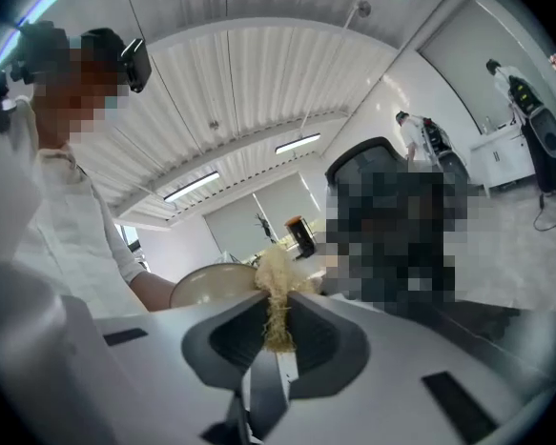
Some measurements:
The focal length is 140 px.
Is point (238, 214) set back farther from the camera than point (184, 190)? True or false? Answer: true
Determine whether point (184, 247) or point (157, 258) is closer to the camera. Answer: point (157, 258)
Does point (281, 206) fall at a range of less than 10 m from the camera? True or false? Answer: true
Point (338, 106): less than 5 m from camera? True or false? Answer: true
